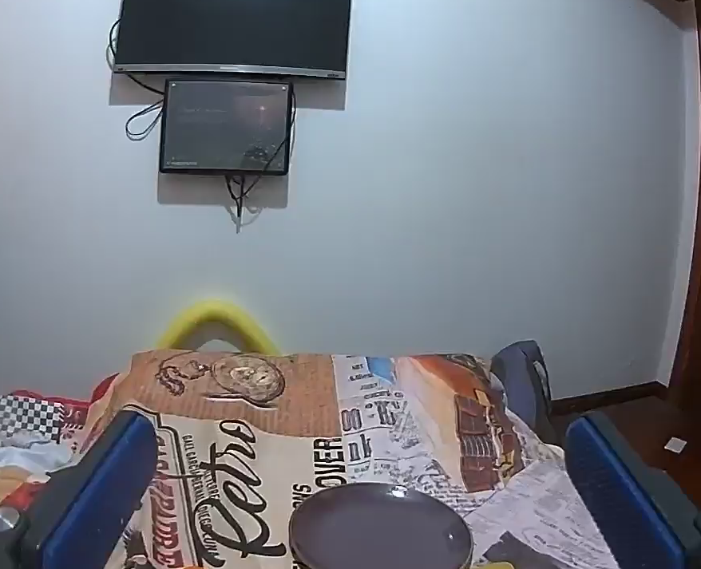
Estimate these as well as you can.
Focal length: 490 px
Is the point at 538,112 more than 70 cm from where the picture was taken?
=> Yes
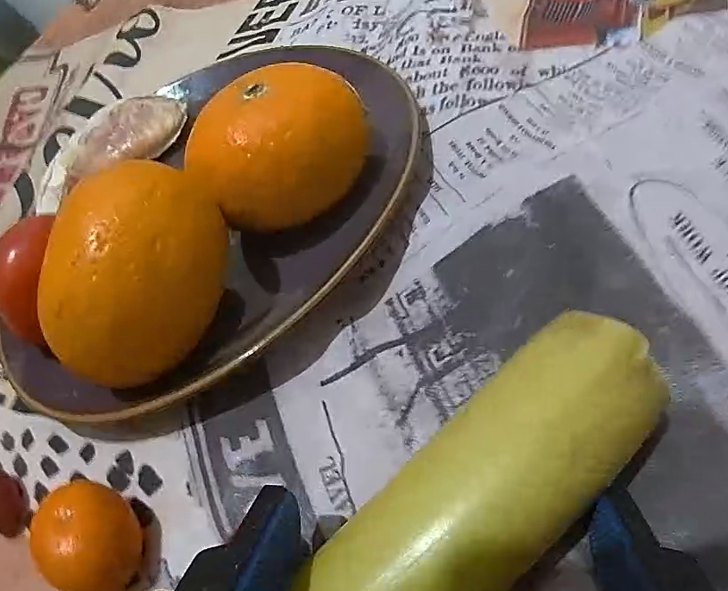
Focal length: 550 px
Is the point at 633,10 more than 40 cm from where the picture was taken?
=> No
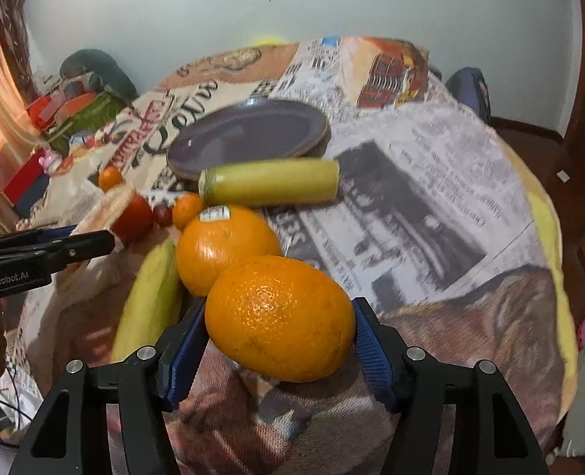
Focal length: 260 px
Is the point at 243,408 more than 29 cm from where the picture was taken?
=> No
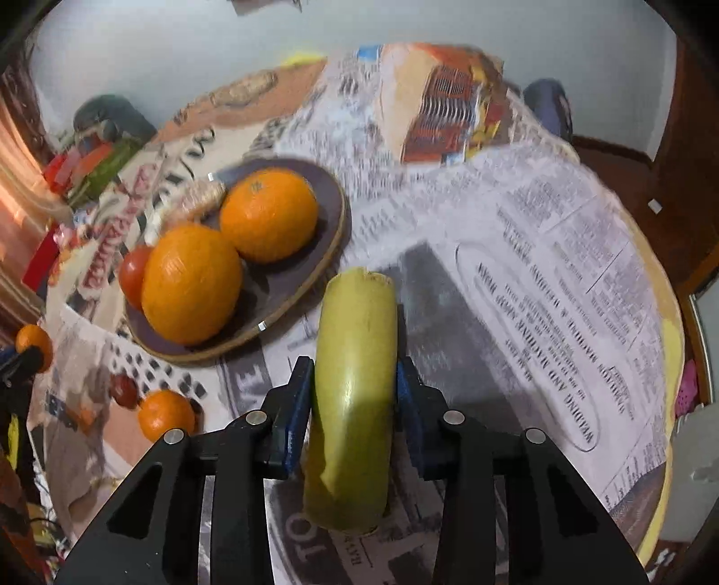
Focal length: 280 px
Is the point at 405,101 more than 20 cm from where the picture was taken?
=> Yes
